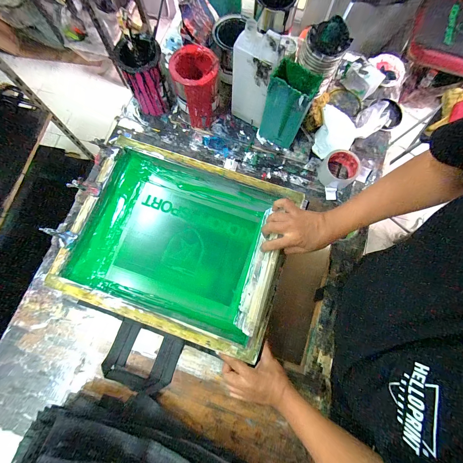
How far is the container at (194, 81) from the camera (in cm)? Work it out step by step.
Edges: (196, 44), (192, 126)
Physical size ≈ 21.3 cm
Apparent size = √((196 − 192)² + (126 − 44)²) = 82 px
Focal length ≈ 230 px
Distance from the camera = focal length × physical size ÷ apparent size = 230 × 21.3 ÷ 82 = 59.7 cm
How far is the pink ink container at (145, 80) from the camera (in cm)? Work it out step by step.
Edges: (135, 34), (150, 115)
Physical size ≈ 21.1 cm
Apparent size = √((150 − 135)² + (115 − 34)²) = 82 px
Distance from the camera = focal length × physical size ÷ apparent size = 230 × 21.1 ÷ 82 = 59.2 cm
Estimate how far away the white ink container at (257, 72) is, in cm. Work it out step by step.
Edges: (273, 32), (231, 114)
Physical size ≈ 21.9 cm
Apparent size = √((273 − 231)² + (114 − 32)²) = 92 px
Distance from the camera = focal length × physical size ÷ apparent size = 230 × 21.9 ÷ 92 = 54.8 cm
